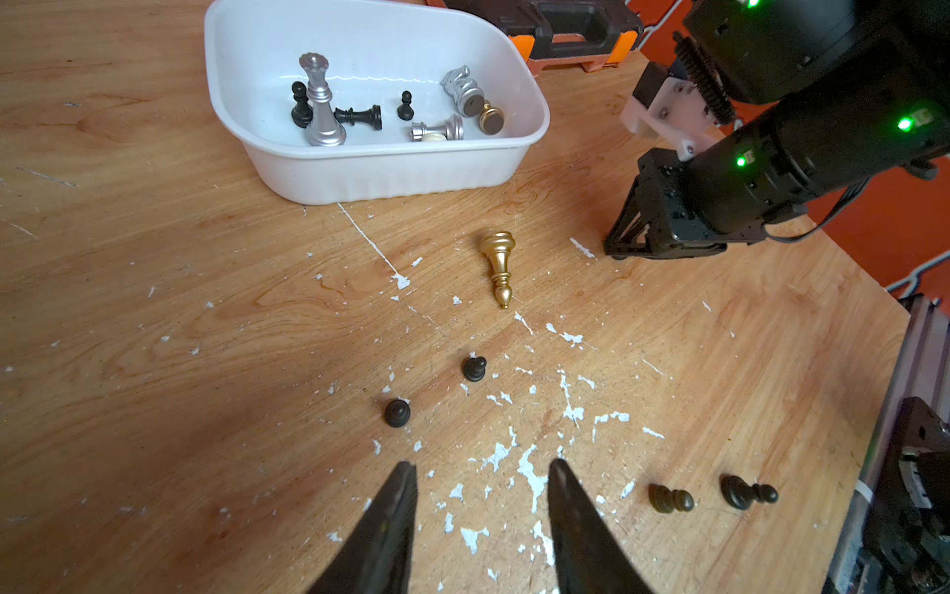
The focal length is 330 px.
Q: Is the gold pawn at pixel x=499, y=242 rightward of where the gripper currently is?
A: Yes.
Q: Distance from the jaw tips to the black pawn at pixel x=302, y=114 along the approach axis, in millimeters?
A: About 250 mm.
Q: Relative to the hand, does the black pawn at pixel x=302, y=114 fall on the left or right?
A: Left.
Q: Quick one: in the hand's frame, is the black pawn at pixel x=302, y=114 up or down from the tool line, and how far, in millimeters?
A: Up: 83 mm.
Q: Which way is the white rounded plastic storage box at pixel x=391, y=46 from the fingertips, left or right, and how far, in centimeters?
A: Left: 8.5 cm.
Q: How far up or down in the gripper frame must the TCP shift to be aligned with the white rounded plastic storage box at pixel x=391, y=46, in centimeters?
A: Up: 13.6 cm.
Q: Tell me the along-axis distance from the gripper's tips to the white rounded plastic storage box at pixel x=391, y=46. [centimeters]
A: About 31.6 cm.
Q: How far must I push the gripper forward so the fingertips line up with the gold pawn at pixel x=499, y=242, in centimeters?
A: About 18.8 cm.
